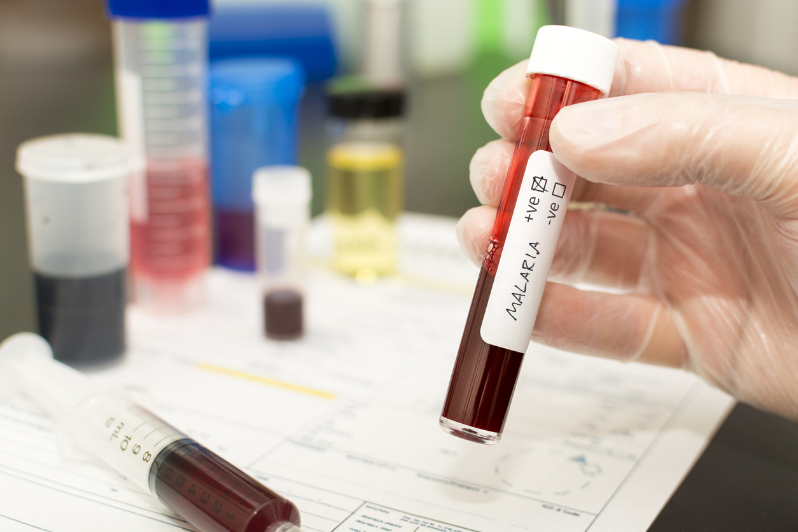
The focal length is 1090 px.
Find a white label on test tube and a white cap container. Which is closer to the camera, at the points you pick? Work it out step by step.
White label on test tube: pixel (527, 252), depth ≈ 25.5 cm
White cap container: pixel (79, 242), depth ≈ 32.5 cm
Compare the depths: 25.5 < 32.5
Answer: white label on test tube
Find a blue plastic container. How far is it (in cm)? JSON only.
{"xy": [247, 144], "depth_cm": 40.5}
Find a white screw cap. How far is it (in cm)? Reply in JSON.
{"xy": [574, 56], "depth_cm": 24.8}
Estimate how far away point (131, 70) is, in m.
0.36
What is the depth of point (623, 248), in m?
0.33
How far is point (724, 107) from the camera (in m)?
0.26
